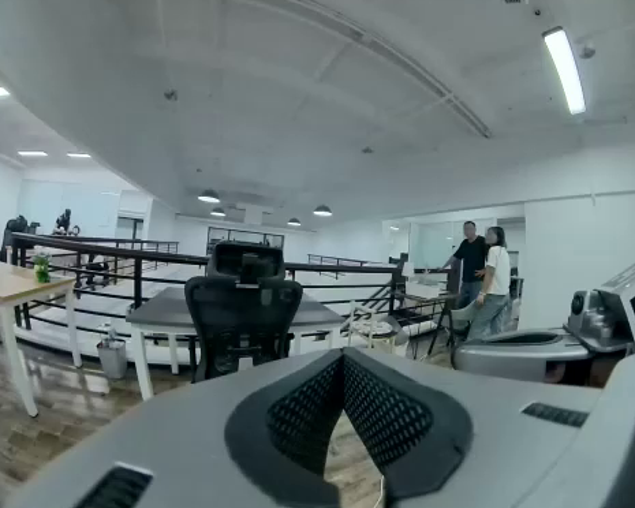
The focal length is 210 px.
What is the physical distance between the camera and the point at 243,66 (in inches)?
82.28

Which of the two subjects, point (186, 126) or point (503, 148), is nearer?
point (503, 148)

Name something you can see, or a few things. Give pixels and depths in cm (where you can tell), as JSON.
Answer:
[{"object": "white ceiling", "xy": [318, 74], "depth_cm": 220.0}, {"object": "strip light", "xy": [563, 67]}]

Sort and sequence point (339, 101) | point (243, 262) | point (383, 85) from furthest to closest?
1. point (339, 101)
2. point (383, 85)
3. point (243, 262)

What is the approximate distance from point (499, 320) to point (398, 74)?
3.251 metres

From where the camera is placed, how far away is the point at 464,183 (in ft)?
9.712

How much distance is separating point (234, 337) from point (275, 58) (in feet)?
9.939

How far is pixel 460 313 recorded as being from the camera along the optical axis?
1881 mm

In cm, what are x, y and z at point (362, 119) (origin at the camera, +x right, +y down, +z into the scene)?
(71.3, -227.8, 302.1)

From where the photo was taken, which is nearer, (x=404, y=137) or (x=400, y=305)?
(x=400, y=305)

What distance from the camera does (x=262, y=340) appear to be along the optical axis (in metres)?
0.987

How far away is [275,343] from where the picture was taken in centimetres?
101.5

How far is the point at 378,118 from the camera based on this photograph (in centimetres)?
292.0

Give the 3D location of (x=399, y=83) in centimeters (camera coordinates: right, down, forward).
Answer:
(104.2, -230.3, 212.8)

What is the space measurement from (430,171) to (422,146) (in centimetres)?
53.1

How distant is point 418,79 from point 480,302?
2.725 meters

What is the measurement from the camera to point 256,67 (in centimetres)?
212.3

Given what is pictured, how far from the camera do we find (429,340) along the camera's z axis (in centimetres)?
254.0
